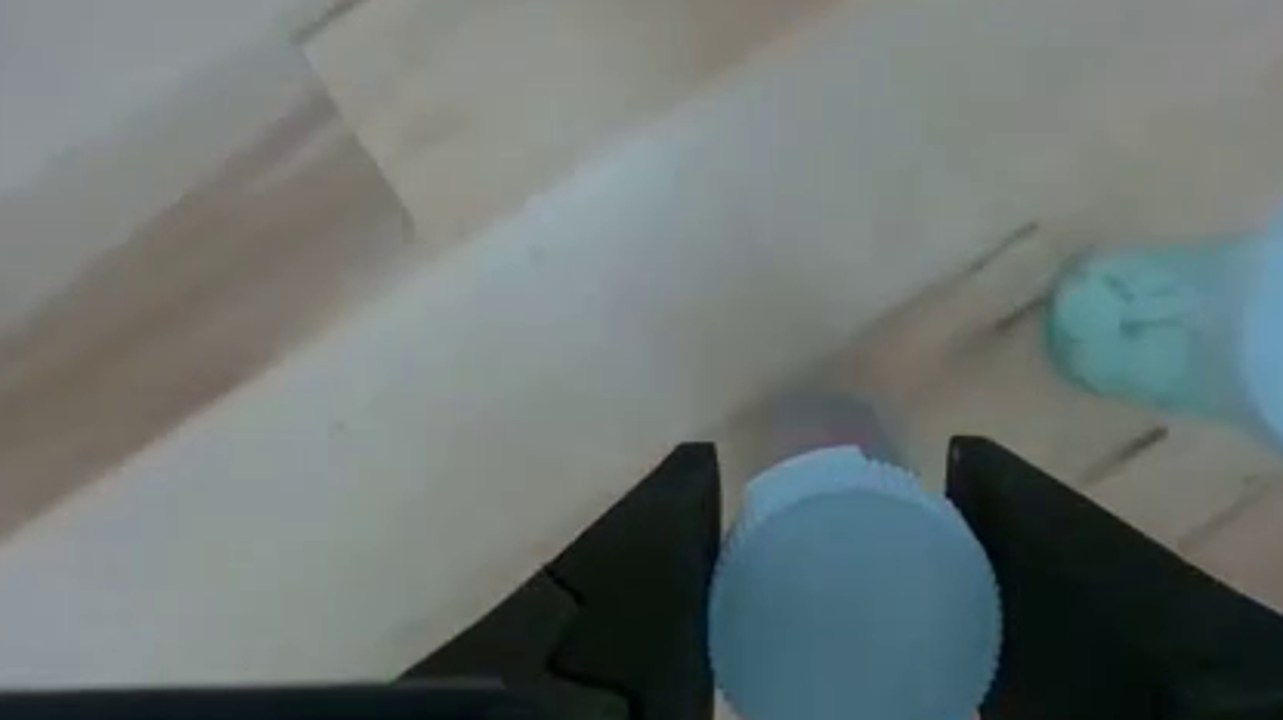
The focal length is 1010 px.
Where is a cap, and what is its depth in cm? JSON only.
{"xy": [755, 631], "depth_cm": 8.3}
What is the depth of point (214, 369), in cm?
15.0
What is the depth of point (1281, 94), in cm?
15.0
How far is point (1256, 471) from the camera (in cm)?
15.1
